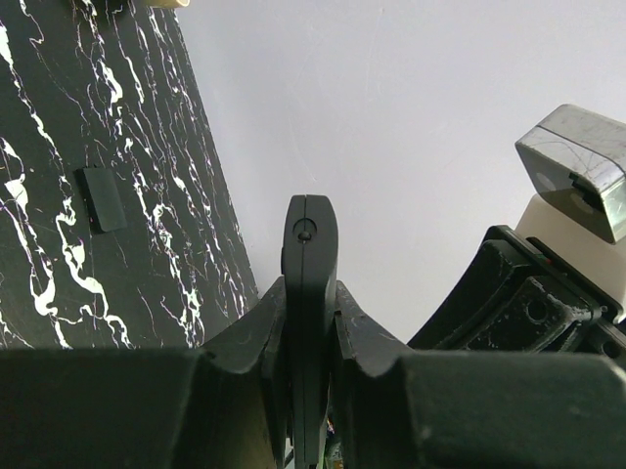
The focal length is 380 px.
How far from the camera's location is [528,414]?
1.21 inches

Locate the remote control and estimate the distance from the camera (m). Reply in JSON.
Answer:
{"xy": [311, 234], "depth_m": 0.095}

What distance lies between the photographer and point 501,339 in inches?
6.16

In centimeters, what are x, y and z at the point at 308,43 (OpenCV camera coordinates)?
(-1.0, -34.6, 67.2)

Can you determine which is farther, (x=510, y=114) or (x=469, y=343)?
(x=510, y=114)

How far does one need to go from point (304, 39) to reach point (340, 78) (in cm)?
9.3

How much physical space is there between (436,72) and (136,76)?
490mm

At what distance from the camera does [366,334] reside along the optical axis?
0.295 ft

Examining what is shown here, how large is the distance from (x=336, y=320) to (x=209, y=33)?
72.3 cm

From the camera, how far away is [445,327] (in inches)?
6.98

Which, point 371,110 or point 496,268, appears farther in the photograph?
point 371,110

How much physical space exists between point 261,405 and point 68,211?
29.3 centimetres

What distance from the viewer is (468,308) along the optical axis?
0.17 m

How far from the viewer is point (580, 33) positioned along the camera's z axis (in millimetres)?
628

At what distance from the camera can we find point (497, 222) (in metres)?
0.72

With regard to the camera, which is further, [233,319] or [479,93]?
[479,93]

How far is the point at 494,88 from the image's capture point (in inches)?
26.09

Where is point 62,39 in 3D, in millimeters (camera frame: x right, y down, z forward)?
(-221, -174, 331)
